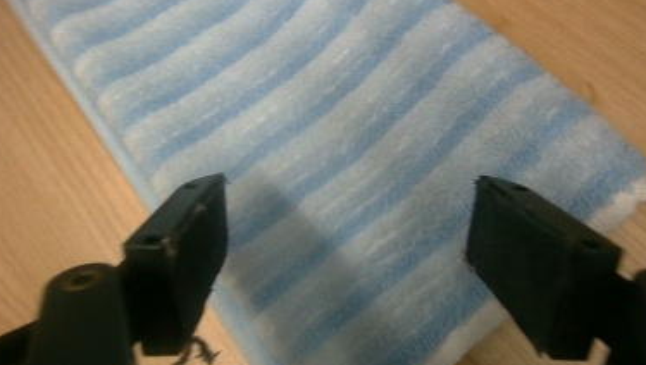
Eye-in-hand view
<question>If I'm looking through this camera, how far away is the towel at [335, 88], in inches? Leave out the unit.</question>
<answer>5.8</answer>
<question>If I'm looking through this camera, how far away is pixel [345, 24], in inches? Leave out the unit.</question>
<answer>6.1</answer>
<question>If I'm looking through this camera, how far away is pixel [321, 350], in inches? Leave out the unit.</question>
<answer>4.7</answer>
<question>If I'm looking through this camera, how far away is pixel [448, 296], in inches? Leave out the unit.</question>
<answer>4.8</answer>
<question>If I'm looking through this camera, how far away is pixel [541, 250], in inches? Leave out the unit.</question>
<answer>2.8</answer>
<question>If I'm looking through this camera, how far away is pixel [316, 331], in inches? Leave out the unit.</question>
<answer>4.8</answer>
